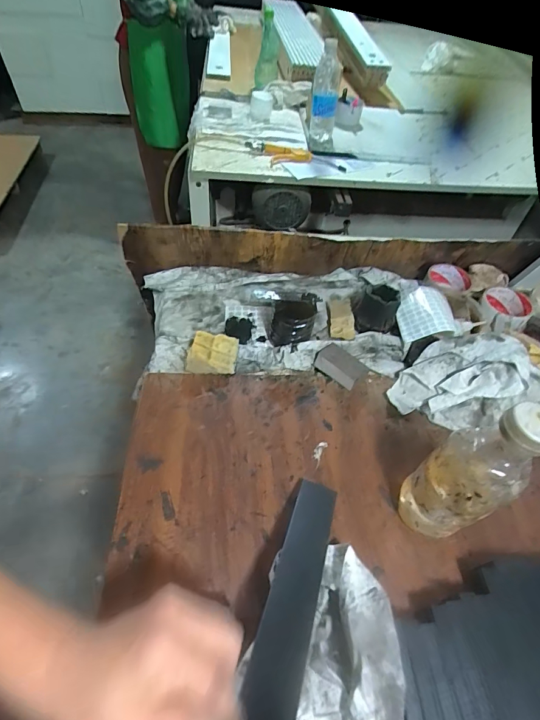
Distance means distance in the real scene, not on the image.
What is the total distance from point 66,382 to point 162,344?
1235 mm

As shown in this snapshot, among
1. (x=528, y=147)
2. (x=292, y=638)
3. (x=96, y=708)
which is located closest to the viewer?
(x=96, y=708)

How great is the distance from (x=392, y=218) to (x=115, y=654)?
1459 millimetres

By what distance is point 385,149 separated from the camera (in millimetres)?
1023

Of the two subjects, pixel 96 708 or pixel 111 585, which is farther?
pixel 111 585

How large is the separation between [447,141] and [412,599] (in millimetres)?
1187

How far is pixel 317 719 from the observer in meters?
0.30

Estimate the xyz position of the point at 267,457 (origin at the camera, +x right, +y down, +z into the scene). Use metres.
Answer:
(-0.003, 0.121, 0.484)

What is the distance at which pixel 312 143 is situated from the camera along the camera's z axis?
39.27 inches

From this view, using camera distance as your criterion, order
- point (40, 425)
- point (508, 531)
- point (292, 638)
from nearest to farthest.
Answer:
point (292, 638) → point (508, 531) → point (40, 425)

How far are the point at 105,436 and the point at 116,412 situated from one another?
3.88 inches

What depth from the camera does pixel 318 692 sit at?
31.6 centimetres

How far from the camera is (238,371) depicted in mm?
565

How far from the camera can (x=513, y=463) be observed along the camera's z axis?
0.32 m

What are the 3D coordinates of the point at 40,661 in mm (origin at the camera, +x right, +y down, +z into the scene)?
(-137, 180, 235)

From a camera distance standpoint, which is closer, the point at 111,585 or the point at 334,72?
the point at 111,585

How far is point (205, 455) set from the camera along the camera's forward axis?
1.569ft

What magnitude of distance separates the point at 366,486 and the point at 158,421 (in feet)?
0.89

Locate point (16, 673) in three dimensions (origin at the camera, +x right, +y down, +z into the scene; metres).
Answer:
(-0.149, 0.184, 0.230)

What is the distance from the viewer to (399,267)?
715 mm

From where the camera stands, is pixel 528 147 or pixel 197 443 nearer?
pixel 197 443

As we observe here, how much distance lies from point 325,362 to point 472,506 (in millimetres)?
274

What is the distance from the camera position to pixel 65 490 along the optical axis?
132.8 centimetres
